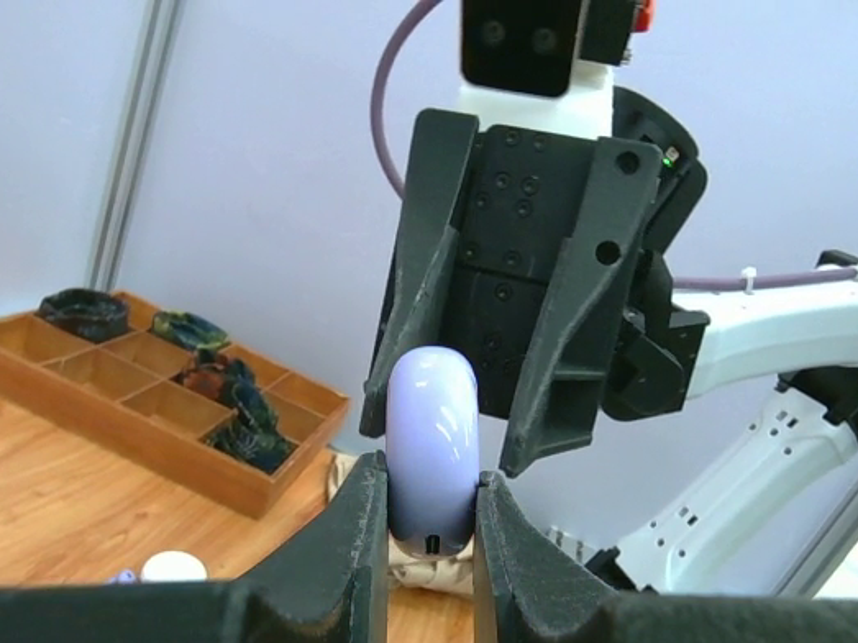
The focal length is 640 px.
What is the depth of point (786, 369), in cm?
41.0
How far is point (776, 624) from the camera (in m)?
0.032
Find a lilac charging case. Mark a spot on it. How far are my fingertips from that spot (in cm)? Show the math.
Where the fingertips would meet: at (433, 479), depth ~ 14.9 cm
Lilac charging case: at (430, 430), depth ~ 12.7 cm
Forward = object depth - fingertip depth = 12.7 - 14.9 = -2.2 cm
Right of the fingertips ~ 0.0 cm
Down from the fingertips ~ -1.2 cm
Distance = sqrt(forward**2 + right**2 + down**2) = sqrt((-2.2)**2 + 0.0**2 + (-1.2)**2) = 2.5 cm
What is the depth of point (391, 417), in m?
0.133
